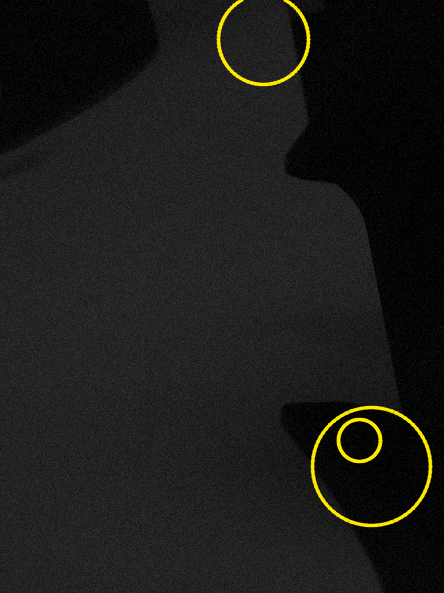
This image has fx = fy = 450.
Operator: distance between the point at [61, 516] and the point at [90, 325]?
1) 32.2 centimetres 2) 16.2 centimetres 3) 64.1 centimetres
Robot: 2
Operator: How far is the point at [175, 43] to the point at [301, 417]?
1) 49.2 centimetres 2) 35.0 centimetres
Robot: 2
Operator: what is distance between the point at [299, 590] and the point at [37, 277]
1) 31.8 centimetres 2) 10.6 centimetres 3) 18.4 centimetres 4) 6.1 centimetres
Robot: 1
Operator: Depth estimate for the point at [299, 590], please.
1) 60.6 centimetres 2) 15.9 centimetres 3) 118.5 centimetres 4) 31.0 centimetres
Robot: 4
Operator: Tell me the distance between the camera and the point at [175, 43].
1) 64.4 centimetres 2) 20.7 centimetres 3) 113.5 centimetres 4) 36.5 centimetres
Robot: 4
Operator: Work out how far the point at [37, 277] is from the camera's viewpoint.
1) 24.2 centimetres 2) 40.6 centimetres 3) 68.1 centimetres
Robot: 2
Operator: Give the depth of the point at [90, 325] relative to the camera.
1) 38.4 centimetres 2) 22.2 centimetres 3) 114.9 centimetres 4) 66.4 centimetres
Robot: 1
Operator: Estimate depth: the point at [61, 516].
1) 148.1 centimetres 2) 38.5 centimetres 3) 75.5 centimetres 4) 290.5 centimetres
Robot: 2
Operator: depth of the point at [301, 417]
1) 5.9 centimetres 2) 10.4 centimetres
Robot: 2
